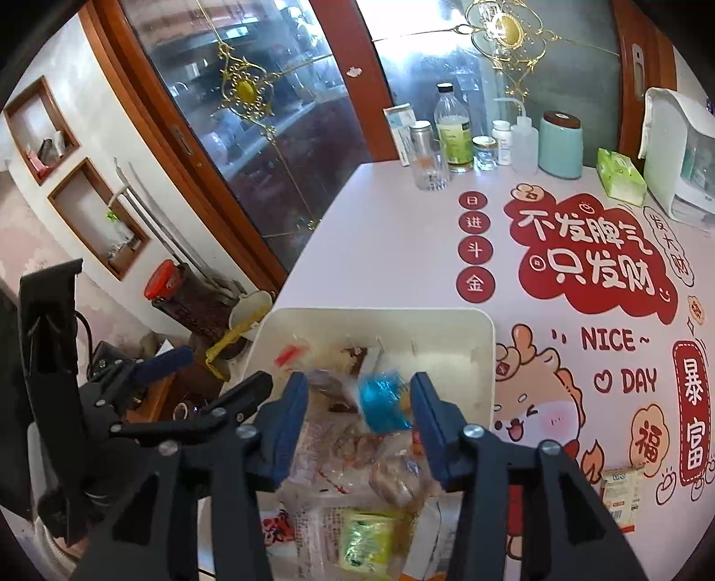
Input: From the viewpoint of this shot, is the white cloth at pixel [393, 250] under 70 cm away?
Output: yes
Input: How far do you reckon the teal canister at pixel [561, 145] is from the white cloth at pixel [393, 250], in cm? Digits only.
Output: 42.6
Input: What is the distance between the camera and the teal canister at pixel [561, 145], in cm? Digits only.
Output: 36.0
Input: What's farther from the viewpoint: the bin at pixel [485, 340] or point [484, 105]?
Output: point [484, 105]
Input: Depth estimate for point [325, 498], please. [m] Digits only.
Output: 0.216
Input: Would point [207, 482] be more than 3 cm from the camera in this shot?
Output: yes
